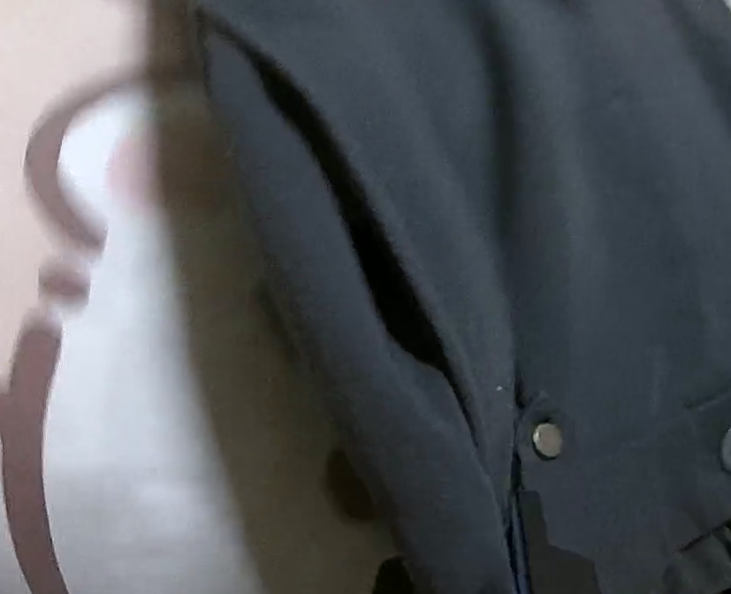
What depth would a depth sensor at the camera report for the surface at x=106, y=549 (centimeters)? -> 13.6
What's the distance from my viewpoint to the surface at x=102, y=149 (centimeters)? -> 17.6
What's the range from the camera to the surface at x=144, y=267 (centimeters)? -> 16.7
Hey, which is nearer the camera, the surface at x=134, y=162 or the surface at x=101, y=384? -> surface at x=101, y=384
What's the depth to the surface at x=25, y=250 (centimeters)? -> 15.6
